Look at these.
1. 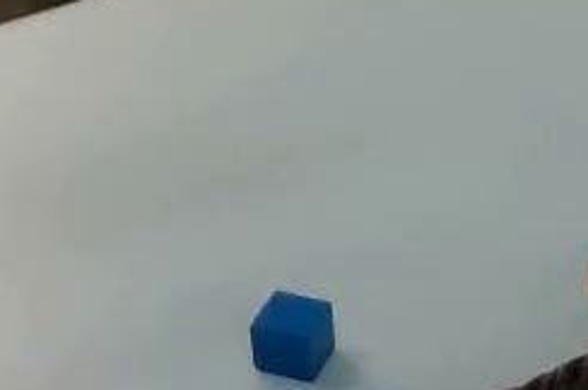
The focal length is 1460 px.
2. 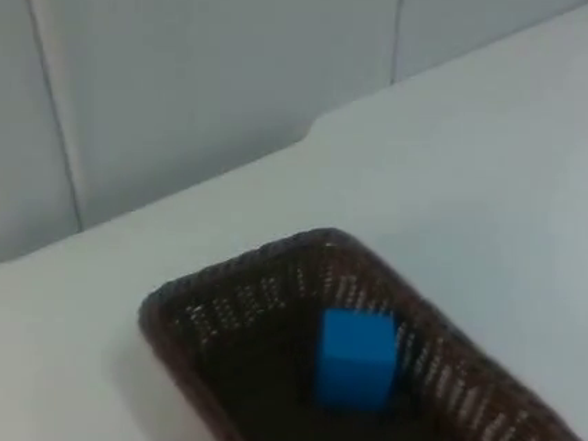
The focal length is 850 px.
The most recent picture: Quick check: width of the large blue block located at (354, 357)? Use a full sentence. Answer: Measured across, the large blue block located at (354, 357) comes to 6 cm.
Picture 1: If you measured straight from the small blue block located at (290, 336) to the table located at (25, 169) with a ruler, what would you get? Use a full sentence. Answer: Taking depth into account, the small blue block located at (290, 336) and the table located at (25, 169) are 25 cm apart.
